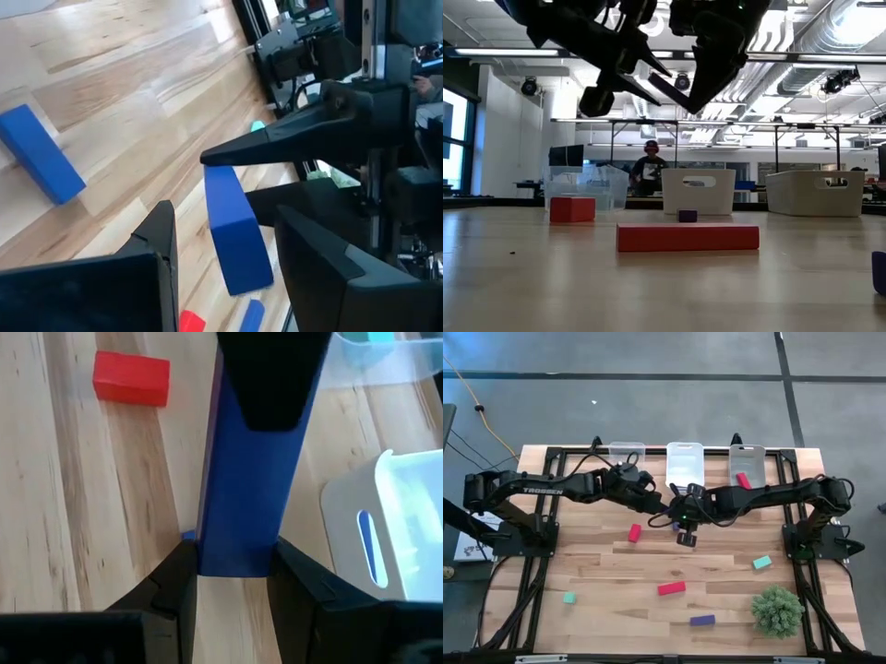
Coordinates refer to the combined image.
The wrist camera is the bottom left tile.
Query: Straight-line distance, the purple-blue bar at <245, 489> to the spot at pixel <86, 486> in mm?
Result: 192 millimeters
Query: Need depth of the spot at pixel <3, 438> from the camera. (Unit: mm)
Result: 227 millimeters
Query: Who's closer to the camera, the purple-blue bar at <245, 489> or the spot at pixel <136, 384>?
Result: The purple-blue bar at <245, 489>
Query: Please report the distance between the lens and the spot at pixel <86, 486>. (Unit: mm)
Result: 238 millimeters
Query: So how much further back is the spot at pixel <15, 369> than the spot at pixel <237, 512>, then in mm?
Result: 148 millimeters
